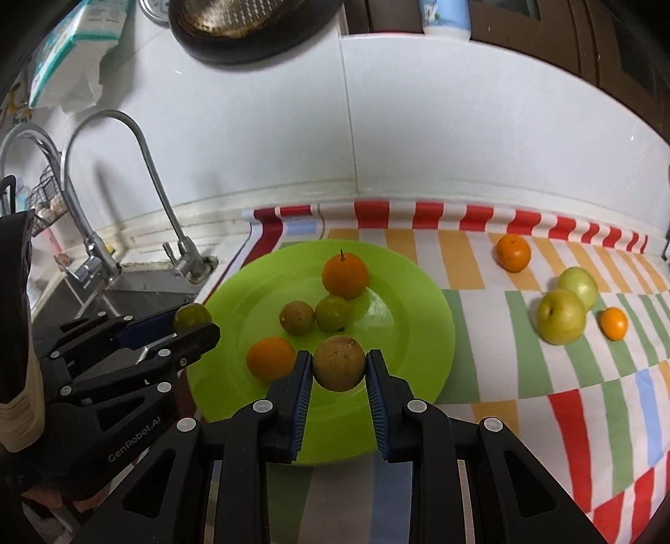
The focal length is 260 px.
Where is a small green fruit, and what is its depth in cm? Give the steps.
Position in the image: (332, 314)
Opposite edges: (326, 332), (336, 296)
Apparent span = √((336 - 326)² + (332 - 296)²) = 37 px
Actual span ≈ 2.9 cm
Depth = focal length × actual span / apparent span = 260 × 2.9 / 37 = 20.4 cm
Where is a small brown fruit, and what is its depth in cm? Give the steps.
Position in the image: (296, 318)
Opposite edges: (279, 318), (314, 318)
Apparent span = 314 - 279 = 35 px
Actual span ≈ 2.8 cm
Depth = focal length × actual span / apparent span = 260 × 2.8 / 35 = 20.8 cm
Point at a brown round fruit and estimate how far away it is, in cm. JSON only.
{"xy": [339, 364], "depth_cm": 10.4}
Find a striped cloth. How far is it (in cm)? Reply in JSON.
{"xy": [545, 389], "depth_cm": 14.2}
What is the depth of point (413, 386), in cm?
15.5
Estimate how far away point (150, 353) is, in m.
0.109
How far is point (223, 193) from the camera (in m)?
0.340
